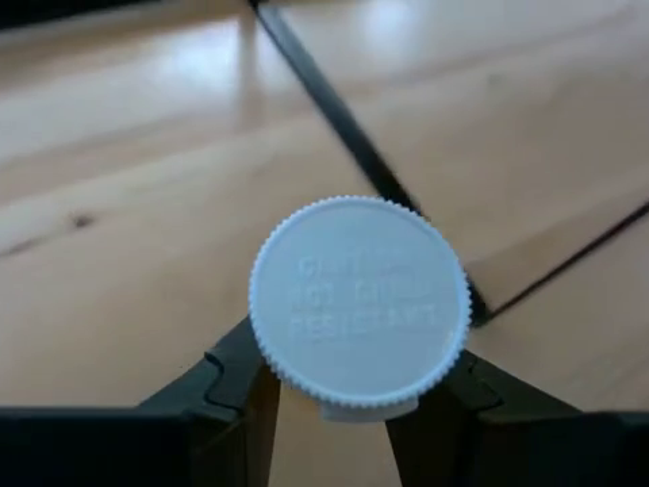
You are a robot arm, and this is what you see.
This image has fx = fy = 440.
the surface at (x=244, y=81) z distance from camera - 0.19m.
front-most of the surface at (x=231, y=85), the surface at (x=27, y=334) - The surface at (x=27, y=334).
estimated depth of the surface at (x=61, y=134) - 0.16m.
